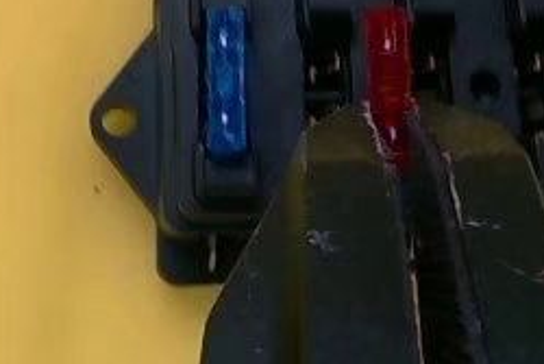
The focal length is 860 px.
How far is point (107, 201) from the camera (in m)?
0.132
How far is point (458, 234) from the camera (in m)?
0.068
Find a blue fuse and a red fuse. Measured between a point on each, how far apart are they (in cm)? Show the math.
Blue fuse: pixel (225, 22), depth ≈ 11.8 cm
Red fuse: pixel (386, 22), depth ≈ 11.1 cm
Gap in the image plane ≈ 2.2 cm
Depth gap = 11.8 − 11.1 = 0.7 cm
Straight-line distance = √(gap in the image plane² + depth gap²) = √(2.2² + 0.7²) = 2.3 cm
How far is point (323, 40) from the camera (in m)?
0.123
